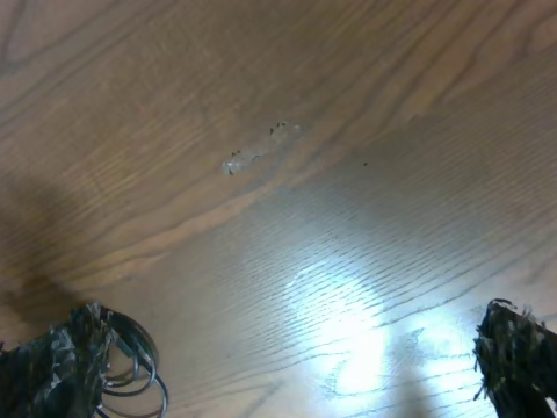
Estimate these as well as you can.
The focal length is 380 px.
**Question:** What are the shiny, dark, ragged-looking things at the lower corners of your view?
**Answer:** They look like the tips of my own gripper's fingers.

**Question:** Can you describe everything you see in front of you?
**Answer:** I'm looking down at a brown surface with a wood grain, with a bright glare near the bottom and a small pale, speckled mark near the middle. My two dark, ragged-looking fingertips show at the lower corners, and the left one has thin dark loops beside it.

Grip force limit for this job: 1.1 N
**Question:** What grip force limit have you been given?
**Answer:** My grip force limit is 1.1 N.

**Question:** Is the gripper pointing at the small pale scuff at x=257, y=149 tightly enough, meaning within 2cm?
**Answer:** No.

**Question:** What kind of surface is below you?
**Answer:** It is a brown surface with a visible wood grain.

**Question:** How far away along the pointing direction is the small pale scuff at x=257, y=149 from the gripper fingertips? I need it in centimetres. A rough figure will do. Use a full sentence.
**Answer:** Only counting the approach direction, the small pale scuff at x=257, y=149 is forward of the fingertip plane by 26cm.

